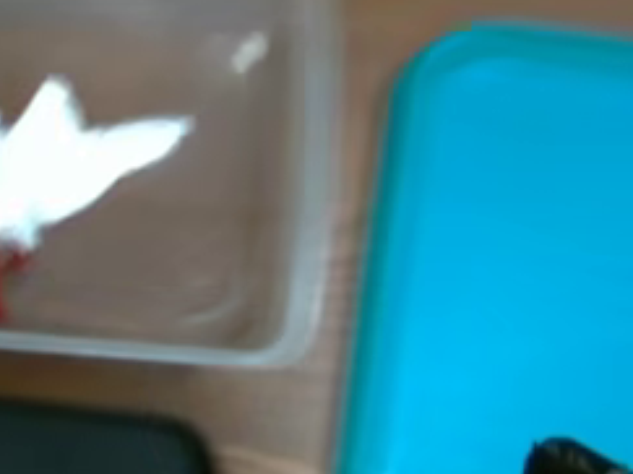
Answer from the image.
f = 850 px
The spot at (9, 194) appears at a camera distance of 36.8 cm.
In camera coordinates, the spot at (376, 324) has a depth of 41.1 cm.
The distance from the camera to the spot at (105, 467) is 39.1 cm.
